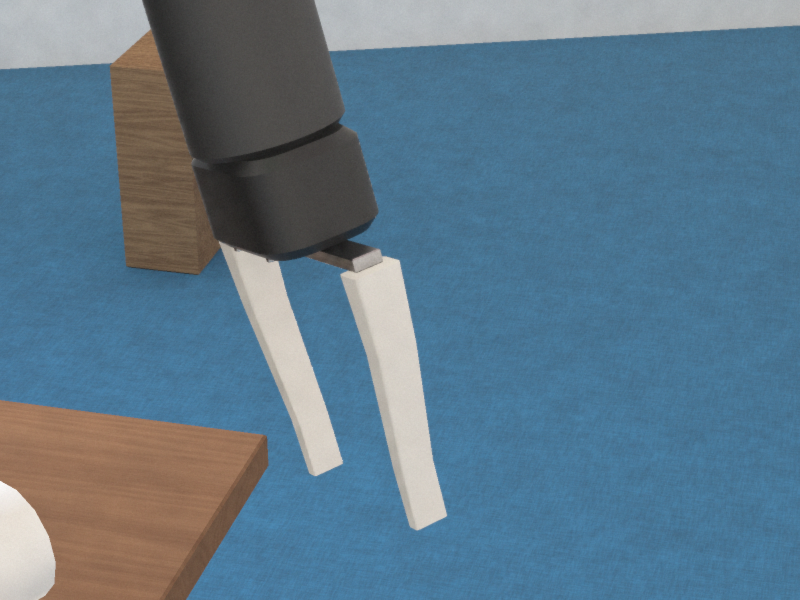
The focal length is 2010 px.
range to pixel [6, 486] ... 121 centimeters
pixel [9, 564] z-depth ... 118 centimeters
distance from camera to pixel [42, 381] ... 303 centimeters
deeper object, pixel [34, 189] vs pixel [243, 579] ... Pixel [34, 189]
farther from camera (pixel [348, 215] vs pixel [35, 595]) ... Pixel [35, 595]
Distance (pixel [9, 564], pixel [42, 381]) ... 187 centimeters
